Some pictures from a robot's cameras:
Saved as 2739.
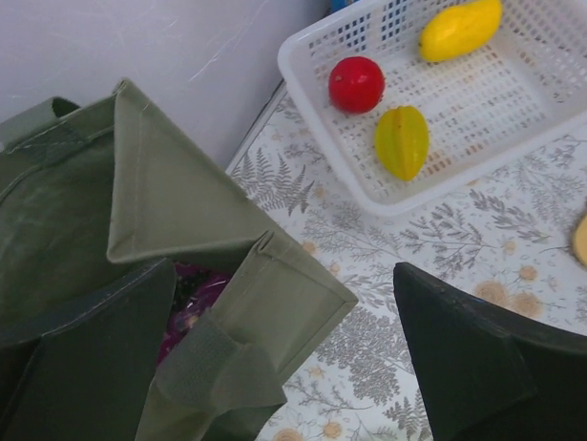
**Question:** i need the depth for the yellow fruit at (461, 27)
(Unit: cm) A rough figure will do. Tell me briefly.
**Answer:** Looks like 49 centimeters.

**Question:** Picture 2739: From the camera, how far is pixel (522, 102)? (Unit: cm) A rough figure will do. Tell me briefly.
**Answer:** Roughly 52 centimeters.

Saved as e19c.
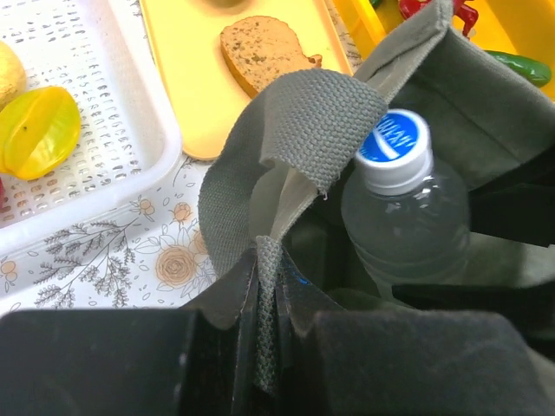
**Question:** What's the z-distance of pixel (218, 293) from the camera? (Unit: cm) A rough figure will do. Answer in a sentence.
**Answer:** It's about 9 centimeters away.

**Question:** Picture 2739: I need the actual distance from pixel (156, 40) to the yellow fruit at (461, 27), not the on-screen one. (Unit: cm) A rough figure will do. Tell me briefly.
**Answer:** roughly 38 centimeters

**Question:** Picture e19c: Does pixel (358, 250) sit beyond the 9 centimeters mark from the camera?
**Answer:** Yes

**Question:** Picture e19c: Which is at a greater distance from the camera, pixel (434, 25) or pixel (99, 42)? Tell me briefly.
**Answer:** pixel (99, 42)

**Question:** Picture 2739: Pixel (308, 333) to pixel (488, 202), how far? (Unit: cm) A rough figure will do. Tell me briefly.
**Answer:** About 29 centimeters, straight-line.

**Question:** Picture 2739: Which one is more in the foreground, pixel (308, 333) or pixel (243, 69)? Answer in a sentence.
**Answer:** That's pixel (308, 333).

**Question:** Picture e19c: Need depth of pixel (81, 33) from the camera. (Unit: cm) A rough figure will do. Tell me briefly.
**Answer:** Estimated at 39 centimeters.

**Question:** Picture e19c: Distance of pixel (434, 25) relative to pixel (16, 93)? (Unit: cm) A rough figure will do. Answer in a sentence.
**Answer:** My estimate is 37 centimeters.

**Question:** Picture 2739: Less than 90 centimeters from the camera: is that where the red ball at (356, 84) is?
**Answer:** Yes

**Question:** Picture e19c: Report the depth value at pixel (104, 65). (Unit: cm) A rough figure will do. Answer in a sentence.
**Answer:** Its depth is about 38 centimeters.

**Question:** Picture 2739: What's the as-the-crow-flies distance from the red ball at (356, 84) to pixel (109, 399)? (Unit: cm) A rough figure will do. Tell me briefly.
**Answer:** About 46 centimeters.

